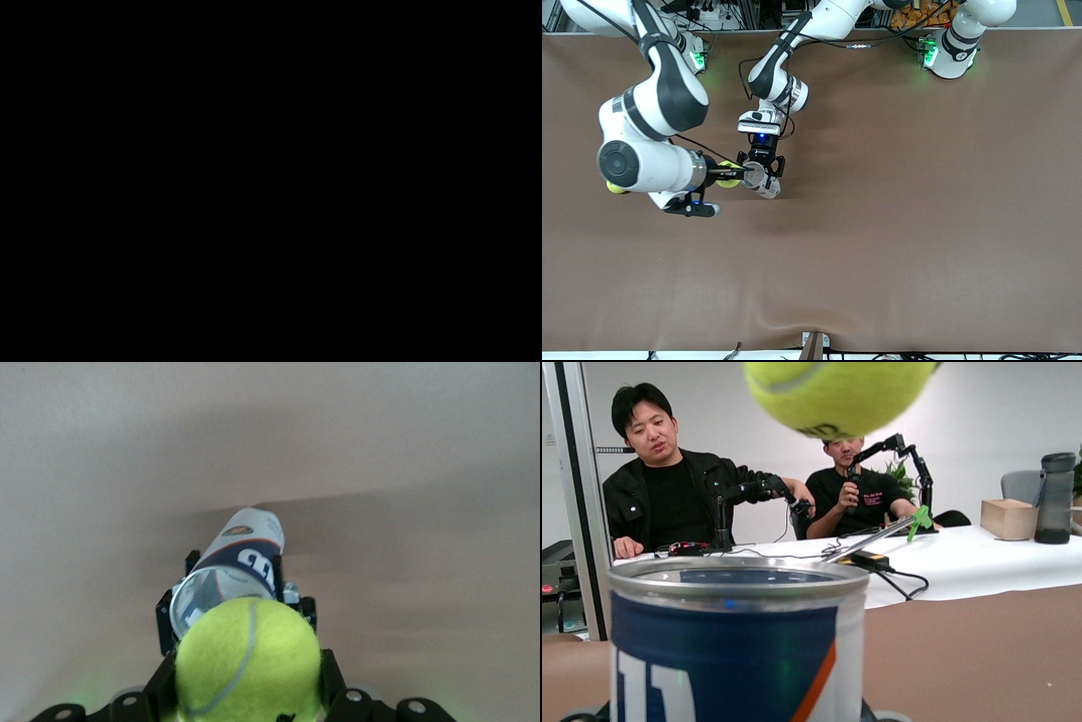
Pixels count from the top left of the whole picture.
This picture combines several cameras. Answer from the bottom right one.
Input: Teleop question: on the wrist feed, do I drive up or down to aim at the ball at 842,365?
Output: The answer is up.
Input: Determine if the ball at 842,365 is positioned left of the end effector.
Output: no
